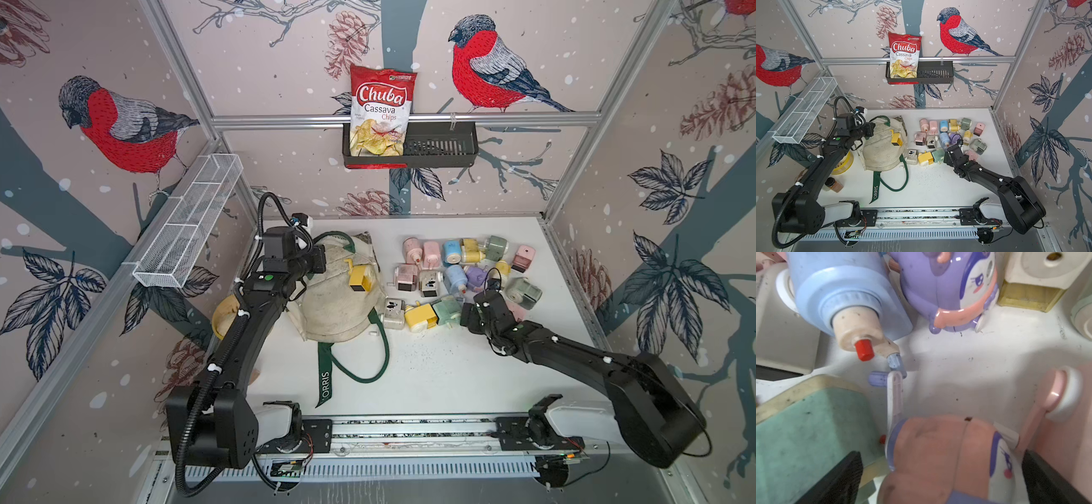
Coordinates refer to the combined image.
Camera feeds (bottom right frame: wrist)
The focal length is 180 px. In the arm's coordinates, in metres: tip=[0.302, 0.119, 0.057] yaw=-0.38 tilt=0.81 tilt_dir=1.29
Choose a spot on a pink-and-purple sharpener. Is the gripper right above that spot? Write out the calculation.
Pink-and-purple sharpener: at (937, 449)
Going straight down, the gripper lands at: (943, 461)
Gap right in the image ≈ -0.003 m
Gap up in the image ≈ 0.007 m
Image right, in the arm's axes = (cos(yaw), sin(yaw)) = (cos(-0.38), sin(-0.38)) = (0.929, -0.371)
Image up, in the arm's axes = (-sin(yaw), cos(yaw)) = (0.371, 0.929)
Move = gap right · image right + gap up · image up = -0.003 · (0.929, -0.371) + 0.007 · (0.371, 0.929) = (0.000, 0.008) m
New position = tip + move = (0.302, 0.119) + (0.000, 0.008) = (0.302, 0.127) m
Length of the move = √(0.000² + 0.008²) = 0.008 m
Lined up (within 0.02 m)? 0.008 < 0.02, so yes
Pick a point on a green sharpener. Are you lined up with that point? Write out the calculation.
Green sharpener: at (785, 444)
Going straight down, the gripper lands at: (943, 461)
Gap right in the image ≈ -0.088 m
Gap up in the image ≈ 0.007 m
Image right, in the arm's axes = (cos(yaw), sin(yaw)) = (cos(-0.38), sin(-0.38)) = (0.929, -0.371)
Image up, in the arm's axes = (-sin(yaw), cos(yaw)) = (0.371, 0.929)
Move = gap right · image right + gap up · image up = -0.088 · (0.929, -0.371) + 0.007 · (0.371, 0.929) = (-0.079, 0.039) m
New position = tip + move = (0.302, 0.119) + (-0.079, 0.039) = (0.223, 0.158) m
Length of the move = √((-0.079)² + 0.039²) = 0.088 m
Lined up (within 0.02 m)? 0.088 ≥ 0.02, so no
